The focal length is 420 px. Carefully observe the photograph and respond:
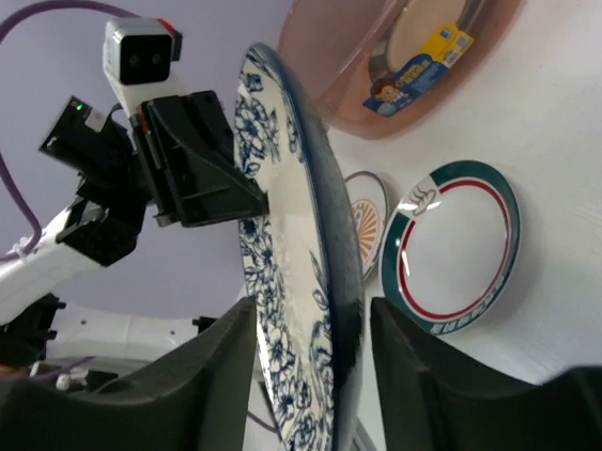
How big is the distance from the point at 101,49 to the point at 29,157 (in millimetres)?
225

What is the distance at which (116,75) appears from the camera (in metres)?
0.32

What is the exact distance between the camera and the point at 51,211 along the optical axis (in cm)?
78.7

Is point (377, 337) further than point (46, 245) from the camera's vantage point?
No

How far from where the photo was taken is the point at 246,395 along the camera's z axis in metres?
0.11

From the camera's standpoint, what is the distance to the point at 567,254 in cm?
34.7

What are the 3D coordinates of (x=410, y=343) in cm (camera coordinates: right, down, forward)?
(2.4, 2.6, 9.2)

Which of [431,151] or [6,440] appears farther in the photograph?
[431,151]

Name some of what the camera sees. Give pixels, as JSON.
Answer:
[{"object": "plate", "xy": [292, 266]}]

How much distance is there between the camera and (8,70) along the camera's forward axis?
0.69 meters

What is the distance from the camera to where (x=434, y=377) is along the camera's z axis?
7.1 centimetres

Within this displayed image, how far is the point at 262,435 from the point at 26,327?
401 millimetres

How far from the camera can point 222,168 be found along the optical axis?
0.30 m

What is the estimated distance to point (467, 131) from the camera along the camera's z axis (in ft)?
1.63

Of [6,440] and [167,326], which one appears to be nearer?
[6,440]

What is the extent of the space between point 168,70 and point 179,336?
406mm

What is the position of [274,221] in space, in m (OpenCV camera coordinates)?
(-0.017, -0.002, 0.280)

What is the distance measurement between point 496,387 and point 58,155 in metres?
0.37
